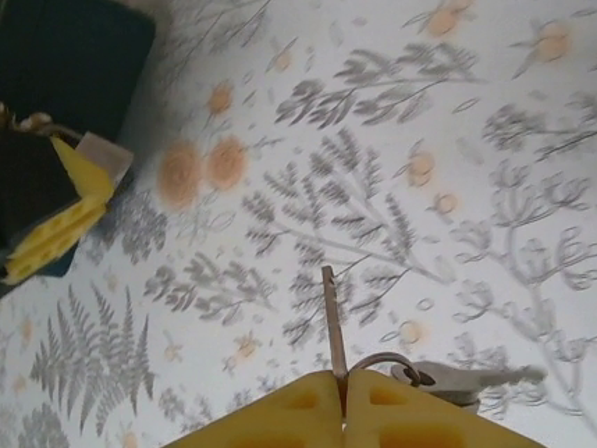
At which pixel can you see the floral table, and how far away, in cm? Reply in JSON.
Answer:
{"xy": [554, 137], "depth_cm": 18.8}

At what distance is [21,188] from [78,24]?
0.102 meters

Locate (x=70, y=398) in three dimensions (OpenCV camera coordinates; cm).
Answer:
(-15.8, 12.1, 39.5)

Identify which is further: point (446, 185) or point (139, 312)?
point (139, 312)

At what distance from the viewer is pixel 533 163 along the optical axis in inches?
7.60

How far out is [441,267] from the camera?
216 mm

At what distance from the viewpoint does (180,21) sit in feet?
1.097

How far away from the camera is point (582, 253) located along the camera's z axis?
0.182m

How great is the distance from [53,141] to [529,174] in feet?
0.692

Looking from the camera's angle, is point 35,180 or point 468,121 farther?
point 35,180

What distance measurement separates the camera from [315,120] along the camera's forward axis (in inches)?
10.29

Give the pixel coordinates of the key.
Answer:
[331,324]

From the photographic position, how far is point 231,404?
29.1cm

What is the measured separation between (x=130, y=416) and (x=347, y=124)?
0.230 metres

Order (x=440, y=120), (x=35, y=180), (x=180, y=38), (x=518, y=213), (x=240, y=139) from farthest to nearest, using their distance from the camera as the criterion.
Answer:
(x=180, y=38), (x=240, y=139), (x=35, y=180), (x=440, y=120), (x=518, y=213)

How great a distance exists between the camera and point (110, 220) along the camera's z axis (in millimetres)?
373

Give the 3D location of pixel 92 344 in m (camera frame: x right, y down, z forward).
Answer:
(-0.138, 0.081, 0.380)

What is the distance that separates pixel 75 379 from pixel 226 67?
0.794ft

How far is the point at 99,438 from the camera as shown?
1.211 ft
